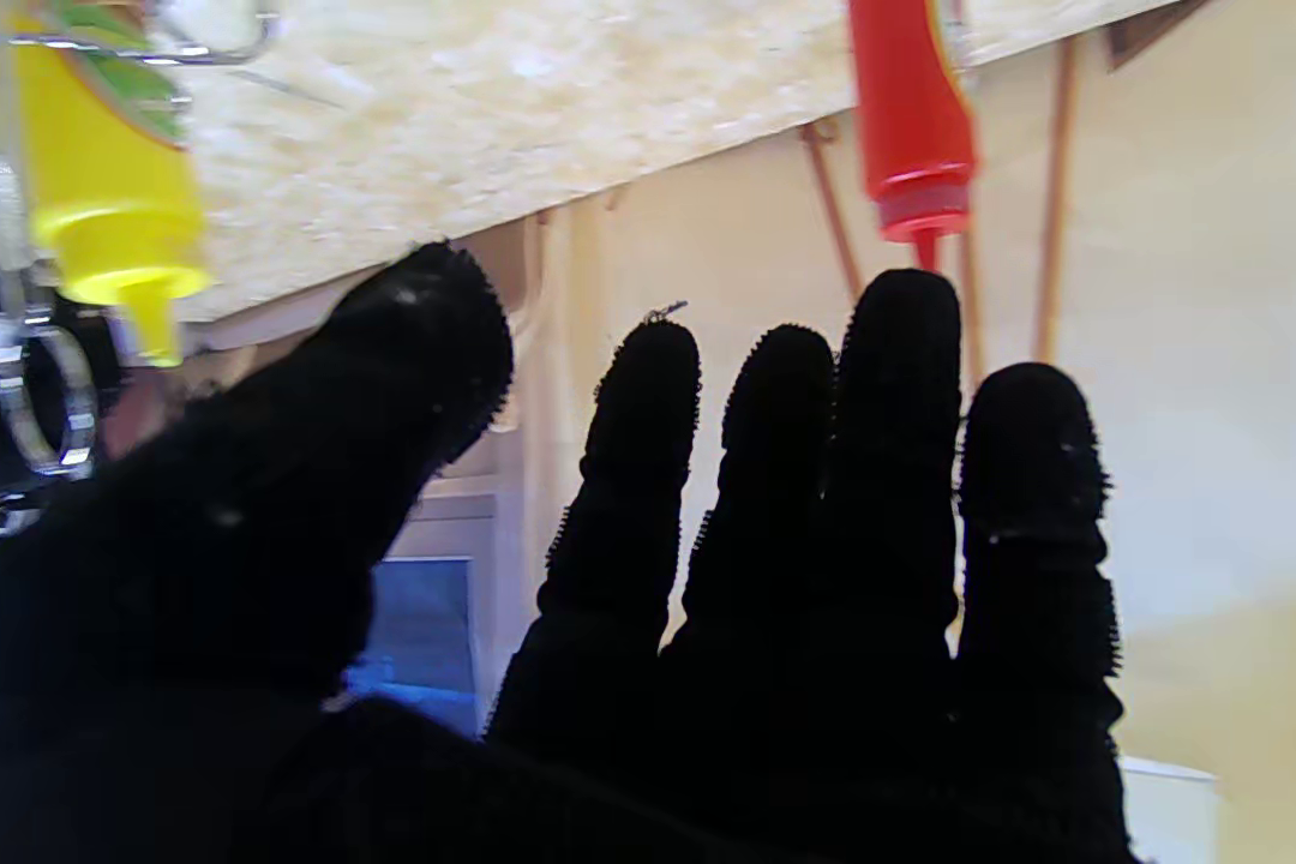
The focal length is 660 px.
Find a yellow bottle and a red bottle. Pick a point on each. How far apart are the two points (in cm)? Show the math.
Yellow bottle: pixel (106, 180), depth ≈ 19.0 cm
Red bottle: pixel (910, 120), depth ≈ 25.8 cm
Offset in the image plane ≈ 26.4 cm
Depth offset = 25.8 − 19.0 = 6.8 cm
Straight-line distance = √(offset in the image plane² + depth offset²) = √(26.4² + 6.8²) = 27.3 cm
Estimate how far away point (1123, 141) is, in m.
0.402
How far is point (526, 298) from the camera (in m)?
0.602
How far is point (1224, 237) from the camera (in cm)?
37.8
